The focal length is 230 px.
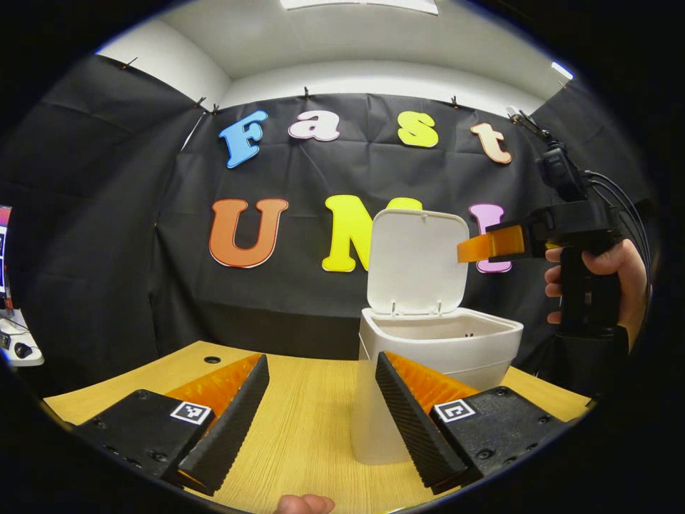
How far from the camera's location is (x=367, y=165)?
75.4 centimetres

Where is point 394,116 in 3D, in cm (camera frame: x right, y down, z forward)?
(23.2, -67.6, 77.6)

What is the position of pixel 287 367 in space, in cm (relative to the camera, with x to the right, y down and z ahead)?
(-15.4, 36.0, 57.0)

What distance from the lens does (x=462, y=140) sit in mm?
761

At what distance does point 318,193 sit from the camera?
73.1 cm

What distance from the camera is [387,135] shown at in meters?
0.77

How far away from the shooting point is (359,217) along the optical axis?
0.71 m

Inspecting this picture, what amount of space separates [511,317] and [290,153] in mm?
1079

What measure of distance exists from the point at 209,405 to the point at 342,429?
1.237ft

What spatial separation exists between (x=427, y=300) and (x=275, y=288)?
0.48 m

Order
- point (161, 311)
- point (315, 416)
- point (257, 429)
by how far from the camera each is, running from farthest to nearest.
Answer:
1. point (161, 311)
2. point (315, 416)
3. point (257, 429)

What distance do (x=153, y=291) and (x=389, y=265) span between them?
2.700ft

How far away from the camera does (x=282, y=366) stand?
57.1 centimetres

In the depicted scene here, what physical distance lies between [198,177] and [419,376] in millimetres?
947

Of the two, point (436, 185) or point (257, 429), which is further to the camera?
point (436, 185)

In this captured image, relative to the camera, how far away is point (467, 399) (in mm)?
70

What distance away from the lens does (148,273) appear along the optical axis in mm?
611

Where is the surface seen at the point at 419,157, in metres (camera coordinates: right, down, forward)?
(0.296, -0.427, 0.755)

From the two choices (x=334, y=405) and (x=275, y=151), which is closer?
(x=334, y=405)

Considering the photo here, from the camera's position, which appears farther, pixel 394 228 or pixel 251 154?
pixel 251 154

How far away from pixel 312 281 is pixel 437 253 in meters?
0.42

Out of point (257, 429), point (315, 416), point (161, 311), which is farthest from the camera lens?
point (161, 311)

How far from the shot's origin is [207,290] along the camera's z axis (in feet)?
2.19
